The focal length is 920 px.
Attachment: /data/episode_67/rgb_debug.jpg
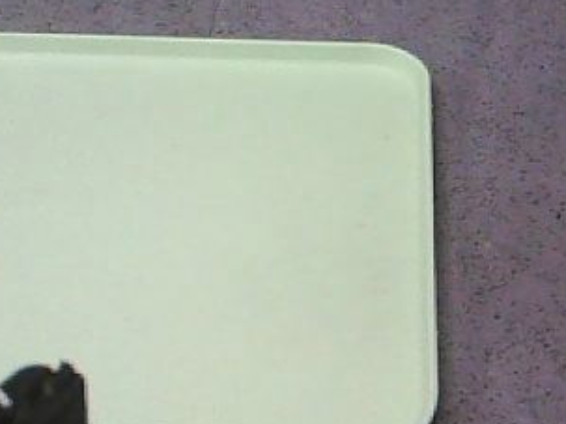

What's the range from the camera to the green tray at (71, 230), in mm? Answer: 421
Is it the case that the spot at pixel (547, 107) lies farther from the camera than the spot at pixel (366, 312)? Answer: Yes.
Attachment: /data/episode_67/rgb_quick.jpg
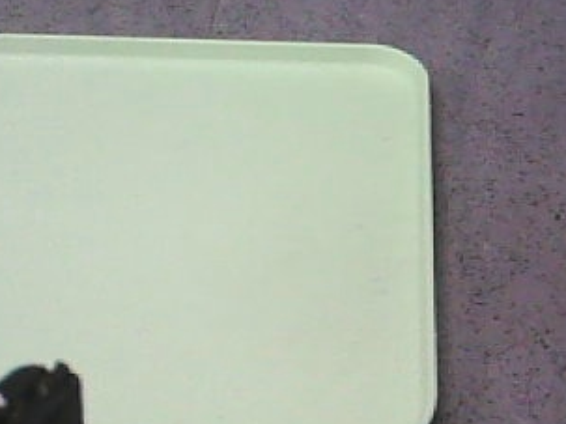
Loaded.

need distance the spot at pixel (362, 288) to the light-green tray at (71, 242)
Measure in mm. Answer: 132
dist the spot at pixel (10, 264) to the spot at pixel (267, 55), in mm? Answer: 187
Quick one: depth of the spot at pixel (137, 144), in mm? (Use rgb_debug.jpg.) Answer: 463
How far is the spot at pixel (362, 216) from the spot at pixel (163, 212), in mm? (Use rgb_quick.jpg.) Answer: 92
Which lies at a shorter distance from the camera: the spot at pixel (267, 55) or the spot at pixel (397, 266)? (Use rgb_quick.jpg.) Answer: spot at pixel (397, 266)
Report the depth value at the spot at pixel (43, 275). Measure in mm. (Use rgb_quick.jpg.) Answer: 403
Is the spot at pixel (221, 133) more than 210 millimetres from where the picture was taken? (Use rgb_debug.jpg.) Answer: Yes.
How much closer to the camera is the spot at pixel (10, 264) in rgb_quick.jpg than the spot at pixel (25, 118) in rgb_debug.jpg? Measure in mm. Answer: 72
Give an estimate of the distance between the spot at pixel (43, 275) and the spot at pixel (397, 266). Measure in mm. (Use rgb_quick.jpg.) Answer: 152
